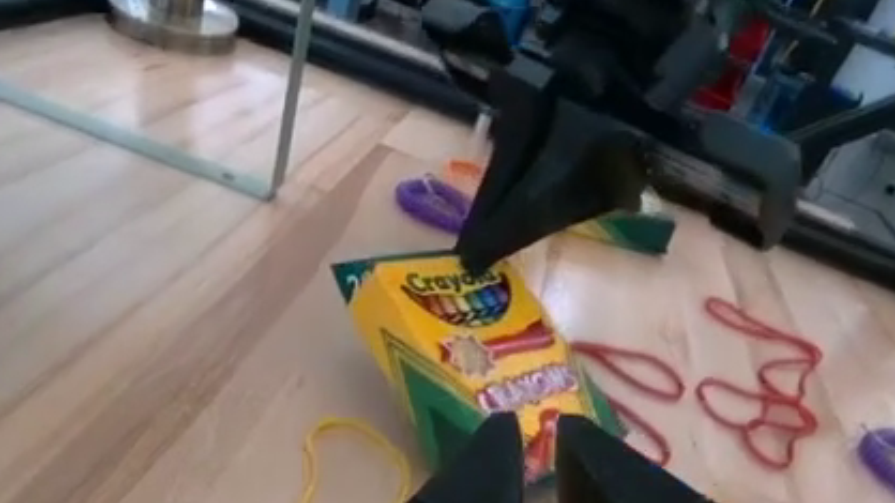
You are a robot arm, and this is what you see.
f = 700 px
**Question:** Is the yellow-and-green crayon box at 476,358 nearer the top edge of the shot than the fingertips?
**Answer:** Yep.

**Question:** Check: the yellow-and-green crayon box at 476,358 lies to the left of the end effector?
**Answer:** yep

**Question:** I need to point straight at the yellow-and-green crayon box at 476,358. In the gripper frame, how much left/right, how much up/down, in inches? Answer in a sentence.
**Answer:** To center the yellow-and-green crayon box at 476,358 on the tool axis, the gripper moves 0.5 inches left and 1.6 inches down.

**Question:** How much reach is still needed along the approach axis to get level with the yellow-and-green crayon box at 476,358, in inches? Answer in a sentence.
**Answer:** The gripper's remaining advance to be level with the yellow-and-green crayon box at 476,358 is 5.4 inches.

